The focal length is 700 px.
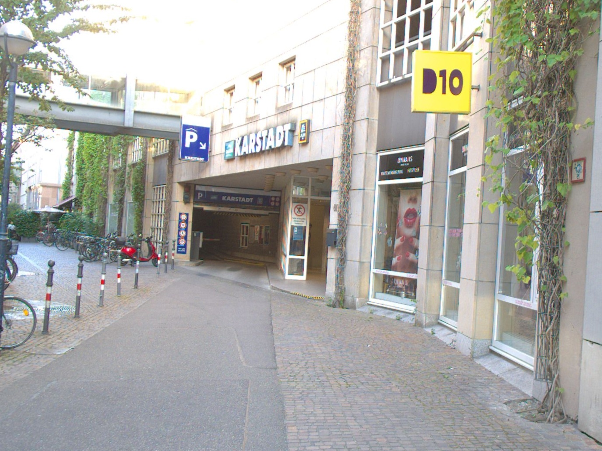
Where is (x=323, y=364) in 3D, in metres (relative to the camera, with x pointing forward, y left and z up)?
(8.40, -0.27, -1.58)

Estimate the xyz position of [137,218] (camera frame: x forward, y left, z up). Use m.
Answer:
(34.40, 7.84, 0.33)

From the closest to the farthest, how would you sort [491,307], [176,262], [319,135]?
[491,307]
[319,135]
[176,262]

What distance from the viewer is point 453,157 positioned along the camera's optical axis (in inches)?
480

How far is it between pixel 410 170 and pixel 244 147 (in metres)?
8.61

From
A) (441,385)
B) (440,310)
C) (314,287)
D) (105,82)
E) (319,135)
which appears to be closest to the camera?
(441,385)

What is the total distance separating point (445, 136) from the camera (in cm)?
1238

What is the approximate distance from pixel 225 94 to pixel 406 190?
11452 millimetres

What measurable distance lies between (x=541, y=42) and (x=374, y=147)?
876 centimetres

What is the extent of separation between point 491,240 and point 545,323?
292 cm

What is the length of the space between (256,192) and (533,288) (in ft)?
73.1

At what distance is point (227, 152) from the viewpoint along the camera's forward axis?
917 inches

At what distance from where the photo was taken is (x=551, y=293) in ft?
21.3

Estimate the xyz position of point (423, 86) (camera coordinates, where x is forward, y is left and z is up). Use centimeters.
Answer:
(966, -169, 183)

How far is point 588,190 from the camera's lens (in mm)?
6047

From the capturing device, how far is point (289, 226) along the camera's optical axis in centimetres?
2705

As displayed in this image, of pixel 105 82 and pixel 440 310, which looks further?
pixel 105 82

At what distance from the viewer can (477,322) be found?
9316mm

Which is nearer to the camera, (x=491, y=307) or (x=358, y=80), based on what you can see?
(x=491, y=307)

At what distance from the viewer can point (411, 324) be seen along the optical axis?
1254cm

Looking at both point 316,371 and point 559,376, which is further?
point 316,371

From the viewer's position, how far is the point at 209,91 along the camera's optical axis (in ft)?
84.2

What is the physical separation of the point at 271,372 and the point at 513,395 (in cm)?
260
